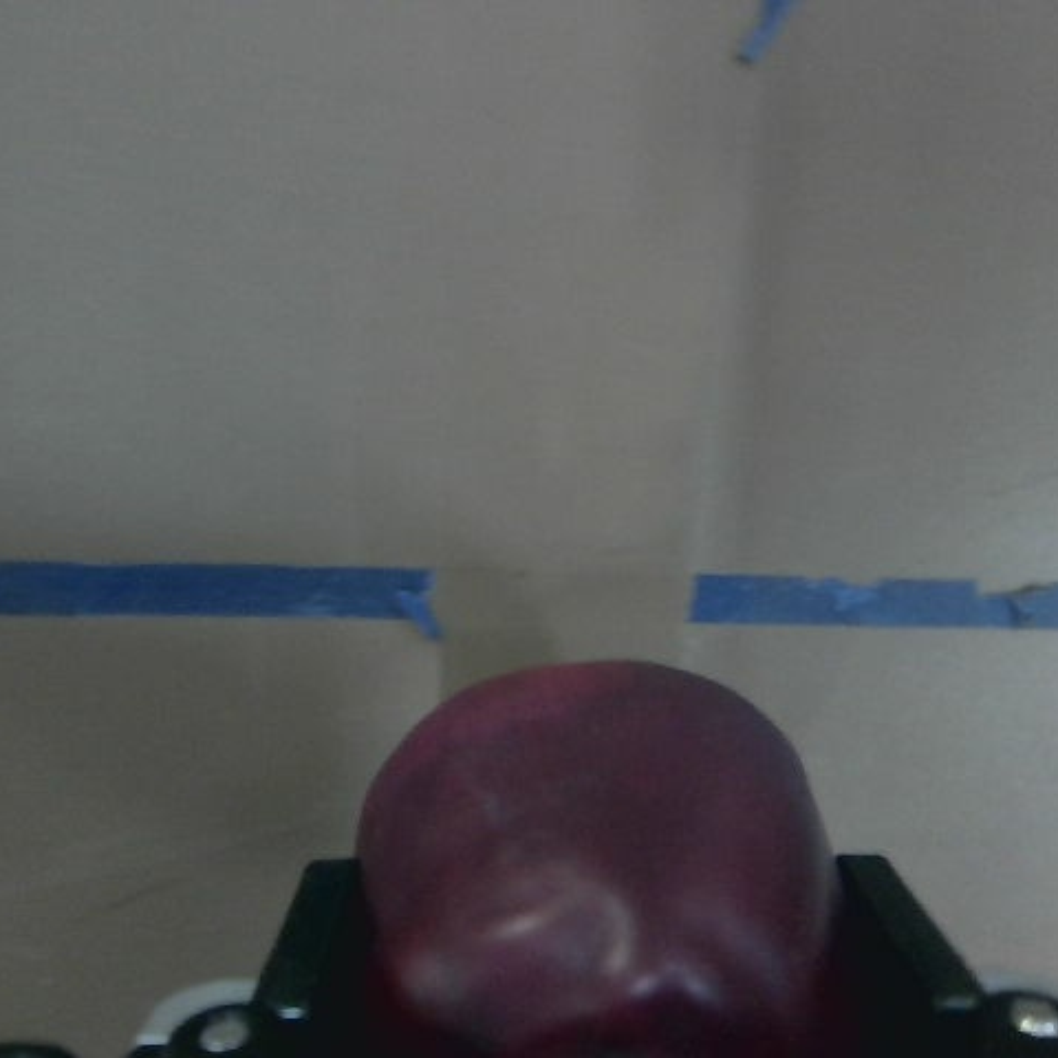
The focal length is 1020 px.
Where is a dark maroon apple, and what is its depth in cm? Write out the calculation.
Location: (591, 849)
Edges: (362, 859), (829, 859)
Size in the image = 829 - 362 = 467 px
Physical size: about 7.0 cm
Depth = focal length * physical size / size in the image = 1020 * 7.0 / 467 = 15.3 cm
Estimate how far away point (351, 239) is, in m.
0.172
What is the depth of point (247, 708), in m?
0.185
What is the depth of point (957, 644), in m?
0.199
